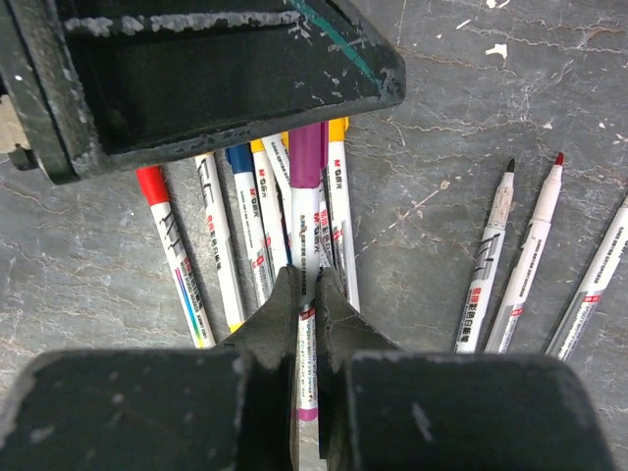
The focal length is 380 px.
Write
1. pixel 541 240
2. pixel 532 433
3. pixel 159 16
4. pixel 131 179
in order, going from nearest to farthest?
pixel 532 433 → pixel 159 16 → pixel 541 240 → pixel 131 179

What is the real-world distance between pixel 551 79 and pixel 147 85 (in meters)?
0.200

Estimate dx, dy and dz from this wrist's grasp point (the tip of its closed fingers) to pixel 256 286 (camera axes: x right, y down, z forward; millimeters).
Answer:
(-29, 10, 56)

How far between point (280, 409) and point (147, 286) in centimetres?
18.8

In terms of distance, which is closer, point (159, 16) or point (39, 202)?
point (159, 16)

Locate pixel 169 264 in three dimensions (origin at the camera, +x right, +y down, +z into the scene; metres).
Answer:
(-0.082, 0.016, 0.217)

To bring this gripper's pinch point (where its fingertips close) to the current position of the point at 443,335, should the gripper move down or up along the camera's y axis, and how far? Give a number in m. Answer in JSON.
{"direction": "down", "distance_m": 0.037}

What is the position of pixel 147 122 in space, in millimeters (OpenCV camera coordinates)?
(-32, -22, 74)

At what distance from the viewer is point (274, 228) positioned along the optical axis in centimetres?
20.1

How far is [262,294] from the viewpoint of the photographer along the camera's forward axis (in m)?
0.204

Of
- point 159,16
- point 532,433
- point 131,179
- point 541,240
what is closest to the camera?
point 532,433

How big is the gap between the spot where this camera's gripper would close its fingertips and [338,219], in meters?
0.056

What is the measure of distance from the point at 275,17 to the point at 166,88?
0.030 metres

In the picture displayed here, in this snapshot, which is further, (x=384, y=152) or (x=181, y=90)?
(x=384, y=152)

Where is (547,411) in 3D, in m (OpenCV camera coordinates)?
(0.019, 0.014, 0.031)

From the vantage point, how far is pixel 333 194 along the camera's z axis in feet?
0.646

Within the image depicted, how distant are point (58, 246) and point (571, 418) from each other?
10.03 inches

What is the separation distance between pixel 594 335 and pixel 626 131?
10.6 centimetres

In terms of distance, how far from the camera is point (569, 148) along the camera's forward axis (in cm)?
19.5

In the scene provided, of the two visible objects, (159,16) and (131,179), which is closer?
(159,16)

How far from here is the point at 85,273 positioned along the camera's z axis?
221 mm

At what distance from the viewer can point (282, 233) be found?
0.664 ft

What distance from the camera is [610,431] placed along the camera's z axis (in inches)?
8.12

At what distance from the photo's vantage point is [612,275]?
0.628 feet

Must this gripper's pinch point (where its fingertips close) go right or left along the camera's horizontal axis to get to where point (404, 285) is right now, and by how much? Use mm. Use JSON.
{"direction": "right", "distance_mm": 51}

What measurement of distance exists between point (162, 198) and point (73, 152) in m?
0.147

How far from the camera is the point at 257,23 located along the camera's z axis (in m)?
0.083
